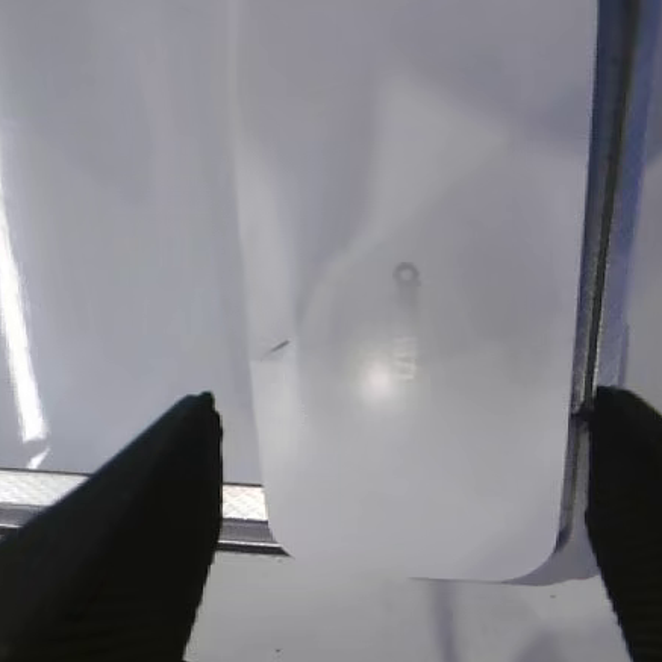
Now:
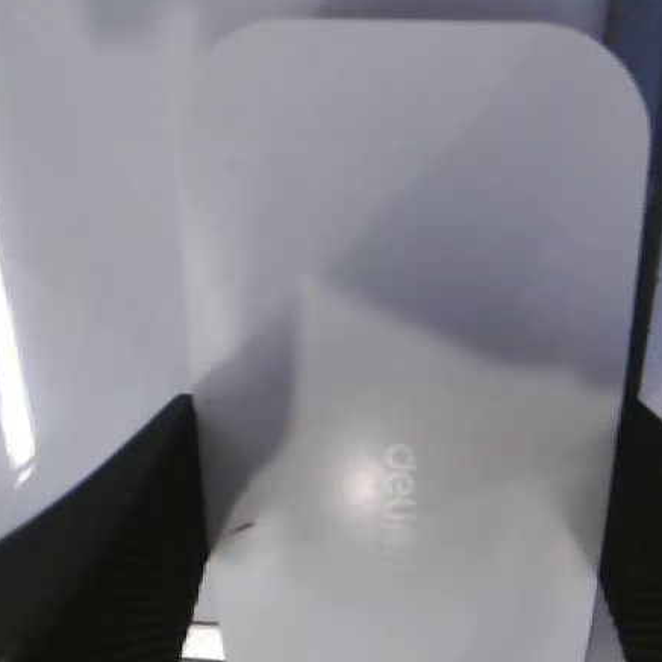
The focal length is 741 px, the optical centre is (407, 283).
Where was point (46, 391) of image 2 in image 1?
[110, 274]
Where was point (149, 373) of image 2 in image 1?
[198, 258]
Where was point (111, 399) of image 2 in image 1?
[165, 281]
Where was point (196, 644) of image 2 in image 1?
[231, 503]
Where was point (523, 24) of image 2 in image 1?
out of view
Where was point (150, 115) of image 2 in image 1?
[208, 28]
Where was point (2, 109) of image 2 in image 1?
[86, 23]
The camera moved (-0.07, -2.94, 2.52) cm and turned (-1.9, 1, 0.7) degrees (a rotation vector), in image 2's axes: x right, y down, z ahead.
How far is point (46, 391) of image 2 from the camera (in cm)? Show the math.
Same point in image 1: (110, 274)
Lens distortion: small
Without the rotation = (110, 274) rotated by (1.9, -1, -0.7) degrees = (94, 253)
Parallax in y = 253 - 391 = -138 px
Pixels from centre = 253 - 283 = -30 px
Depth = (focal length * move down - pixels from centre * move ahead) / parallax = (741 * (-2.94) - (-30) * 2.52) / (-138) = (-2178.54 - (-75.6)) / (-138) = -2102.94 / (-138) = 15.2 cm
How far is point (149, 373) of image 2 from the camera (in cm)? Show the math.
Same point in image 1: (198, 258)
Lens distortion: small
Without the rotation = (198, 258) rotated by (1.9, -1, -0.7) degrees = (183, 236)
Parallax in y = 236 - 373 = -137 px
Pixels from centre = 236 - 283 = -47 px
Depth = (focal length * move down - pixels from centre * move ahead) / parallax = (741 * (-2.94) - (-47) * 2.52) / (-137) = (-2178.54 - (-118.44)) / (-137) = -2060.1 / (-137) = 15.0 cm
